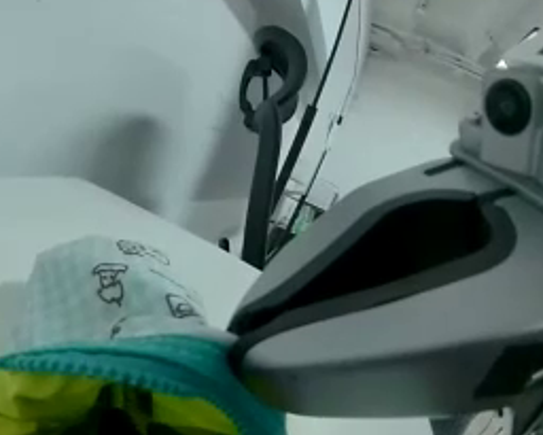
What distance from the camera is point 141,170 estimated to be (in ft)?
2.789

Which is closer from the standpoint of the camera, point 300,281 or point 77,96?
point 300,281

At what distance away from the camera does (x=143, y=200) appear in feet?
3.044

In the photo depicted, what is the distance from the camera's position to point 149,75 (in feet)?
2.382

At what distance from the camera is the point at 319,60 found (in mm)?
1675

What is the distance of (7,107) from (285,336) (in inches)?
21.72

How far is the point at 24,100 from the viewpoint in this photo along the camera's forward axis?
0.417m

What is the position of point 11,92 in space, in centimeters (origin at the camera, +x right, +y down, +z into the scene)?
(-38.3, -22.5, 38.7)

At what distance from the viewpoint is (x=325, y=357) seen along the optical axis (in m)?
0.075

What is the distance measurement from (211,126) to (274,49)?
558mm

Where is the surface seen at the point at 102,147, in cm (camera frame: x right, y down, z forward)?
(-36.3, -17.3, 65.8)

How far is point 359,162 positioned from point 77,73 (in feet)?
10.410

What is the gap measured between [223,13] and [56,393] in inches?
43.52

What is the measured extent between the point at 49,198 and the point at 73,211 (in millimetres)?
47

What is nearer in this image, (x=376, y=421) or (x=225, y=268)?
(x=376, y=421)

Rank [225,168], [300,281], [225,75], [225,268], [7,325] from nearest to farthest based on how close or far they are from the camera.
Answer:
[300,281] < [7,325] < [225,268] < [225,75] < [225,168]

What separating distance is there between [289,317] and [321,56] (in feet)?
5.959

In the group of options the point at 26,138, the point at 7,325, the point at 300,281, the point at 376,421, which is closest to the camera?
the point at 300,281

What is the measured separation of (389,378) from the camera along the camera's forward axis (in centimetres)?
7.0

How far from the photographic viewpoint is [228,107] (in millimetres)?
1249

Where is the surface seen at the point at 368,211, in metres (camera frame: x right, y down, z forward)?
(0.032, -0.002, 0.116)

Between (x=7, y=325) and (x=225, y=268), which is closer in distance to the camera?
(x=7, y=325)

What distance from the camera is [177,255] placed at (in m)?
0.369
